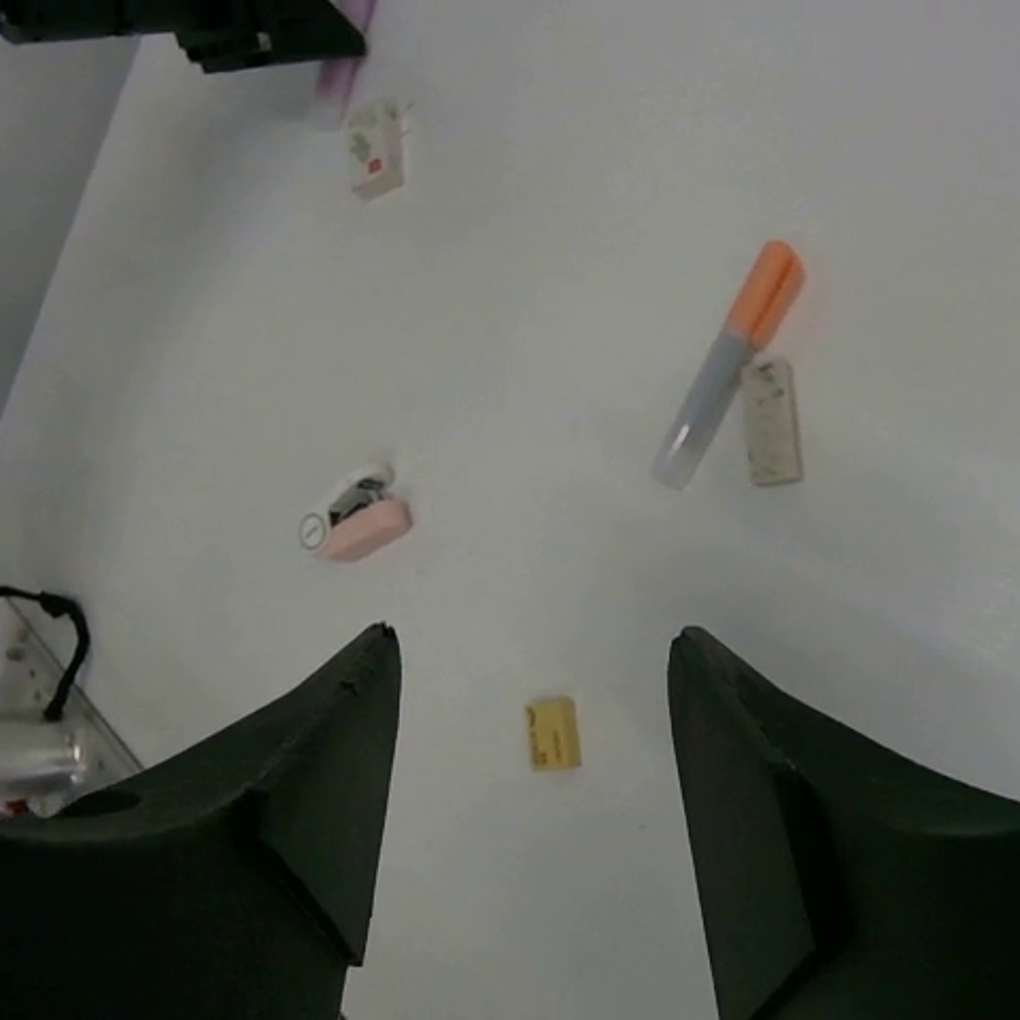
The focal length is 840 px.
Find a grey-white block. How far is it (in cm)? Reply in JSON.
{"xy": [772, 419], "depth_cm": 36.4}
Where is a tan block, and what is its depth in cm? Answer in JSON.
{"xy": [553, 736], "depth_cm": 40.1}
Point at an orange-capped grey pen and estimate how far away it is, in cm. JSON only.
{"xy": [723, 366], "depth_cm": 37.4}
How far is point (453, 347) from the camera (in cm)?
47.7
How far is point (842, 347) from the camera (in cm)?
36.1
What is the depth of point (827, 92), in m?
0.378
